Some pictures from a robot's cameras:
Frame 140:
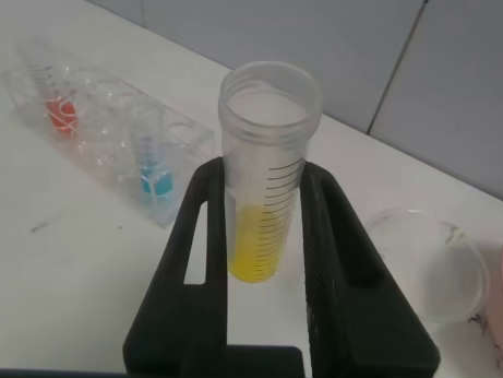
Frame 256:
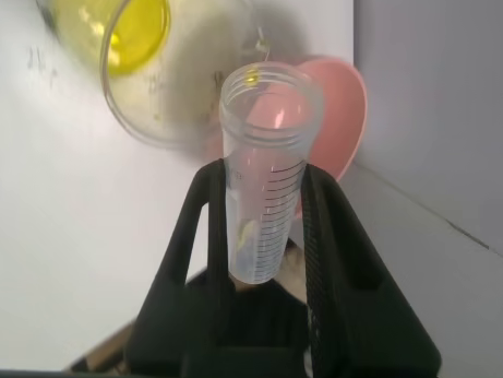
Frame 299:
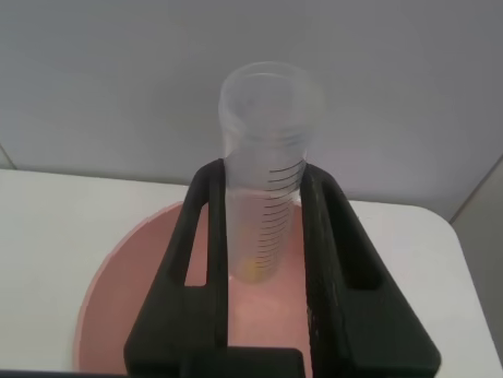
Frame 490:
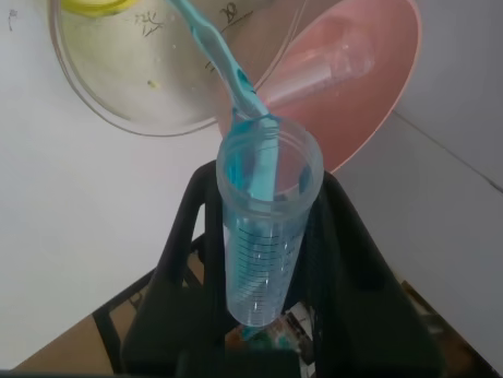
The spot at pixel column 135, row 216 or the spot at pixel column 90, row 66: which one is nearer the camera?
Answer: spot at pixel column 90, row 66
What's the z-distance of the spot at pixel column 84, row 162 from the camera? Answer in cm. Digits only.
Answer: 23.8
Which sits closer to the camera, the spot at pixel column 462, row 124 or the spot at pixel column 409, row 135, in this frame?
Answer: spot at pixel column 462, row 124
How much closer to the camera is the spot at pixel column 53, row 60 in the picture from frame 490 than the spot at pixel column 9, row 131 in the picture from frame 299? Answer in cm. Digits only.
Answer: 9.8
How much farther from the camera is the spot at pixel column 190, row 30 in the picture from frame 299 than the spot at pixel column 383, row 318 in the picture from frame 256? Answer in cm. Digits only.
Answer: 13.4
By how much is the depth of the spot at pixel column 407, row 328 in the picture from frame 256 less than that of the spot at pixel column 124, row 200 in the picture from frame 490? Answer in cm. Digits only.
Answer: 21.4
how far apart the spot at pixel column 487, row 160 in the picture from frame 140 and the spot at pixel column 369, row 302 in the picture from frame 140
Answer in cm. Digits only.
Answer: 38.8
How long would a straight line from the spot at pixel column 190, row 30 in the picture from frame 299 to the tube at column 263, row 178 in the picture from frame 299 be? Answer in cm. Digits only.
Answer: 13.3
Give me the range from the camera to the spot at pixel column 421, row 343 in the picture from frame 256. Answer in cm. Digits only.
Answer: 6.9
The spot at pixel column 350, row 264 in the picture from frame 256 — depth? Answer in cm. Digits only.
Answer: 8.9
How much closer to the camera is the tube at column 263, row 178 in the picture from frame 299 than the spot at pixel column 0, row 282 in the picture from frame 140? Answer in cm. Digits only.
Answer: 18.6
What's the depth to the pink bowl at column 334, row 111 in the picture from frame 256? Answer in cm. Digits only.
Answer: 32.9
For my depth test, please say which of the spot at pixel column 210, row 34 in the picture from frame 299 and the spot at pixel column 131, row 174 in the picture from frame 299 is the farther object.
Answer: spot at pixel column 131, row 174 in the picture from frame 299
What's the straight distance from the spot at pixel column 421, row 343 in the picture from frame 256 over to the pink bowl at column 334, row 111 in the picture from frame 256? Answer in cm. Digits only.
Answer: 28.2
